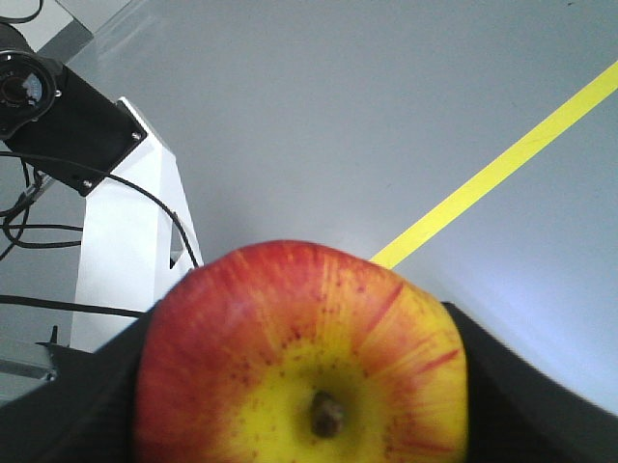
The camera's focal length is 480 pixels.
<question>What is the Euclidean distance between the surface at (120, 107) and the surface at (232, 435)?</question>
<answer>Around 49.6 centimetres</answer>
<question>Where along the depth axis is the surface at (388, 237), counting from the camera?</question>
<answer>Around 122.9 centimetres</answer>
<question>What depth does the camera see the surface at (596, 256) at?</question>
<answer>Around 103.4 centimetres</answer>
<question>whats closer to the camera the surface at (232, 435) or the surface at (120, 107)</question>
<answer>The surface at (232, 435)</answer>
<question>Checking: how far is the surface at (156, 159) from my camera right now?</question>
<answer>Around 52.5 centimetres</answer>
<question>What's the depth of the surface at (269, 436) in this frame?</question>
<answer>Around 8.4 centimetres</answer>
